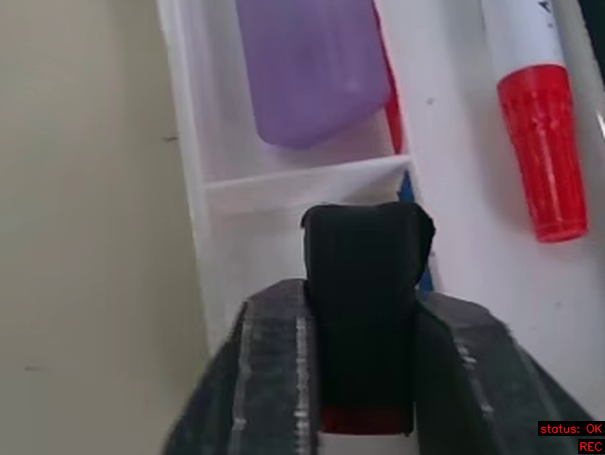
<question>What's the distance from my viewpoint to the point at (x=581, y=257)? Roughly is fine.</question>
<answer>~5 in.</answer>
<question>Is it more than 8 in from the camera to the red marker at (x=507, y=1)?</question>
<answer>No.</answer>
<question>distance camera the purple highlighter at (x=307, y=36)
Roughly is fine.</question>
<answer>~5 in.</answer>
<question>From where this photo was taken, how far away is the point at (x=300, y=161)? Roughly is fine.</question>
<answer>~5 in.</answer>
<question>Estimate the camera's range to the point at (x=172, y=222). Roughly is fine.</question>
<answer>~5 in.</answer>
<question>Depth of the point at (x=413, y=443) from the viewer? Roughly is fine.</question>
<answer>~5 in.</answer>
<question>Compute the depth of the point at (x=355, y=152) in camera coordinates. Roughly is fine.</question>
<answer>~5 in.</answer>
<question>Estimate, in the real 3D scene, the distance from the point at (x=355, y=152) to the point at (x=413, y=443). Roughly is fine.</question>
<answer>~2 in.</answer>
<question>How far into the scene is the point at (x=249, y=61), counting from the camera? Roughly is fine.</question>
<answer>~5 in.</answer>
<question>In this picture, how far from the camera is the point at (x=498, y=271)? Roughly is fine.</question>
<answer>~5 in.</answer>
